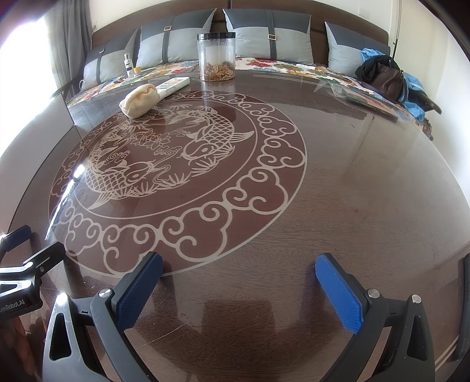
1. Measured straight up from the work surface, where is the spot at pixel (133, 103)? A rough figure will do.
approx. 33 millimetres
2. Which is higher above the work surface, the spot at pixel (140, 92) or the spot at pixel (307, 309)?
the spot at pixel (140, 92)
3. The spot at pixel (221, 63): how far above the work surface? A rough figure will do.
approx. 40 millimetres
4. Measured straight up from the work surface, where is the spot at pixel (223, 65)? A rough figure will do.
approx. 35 millimetres
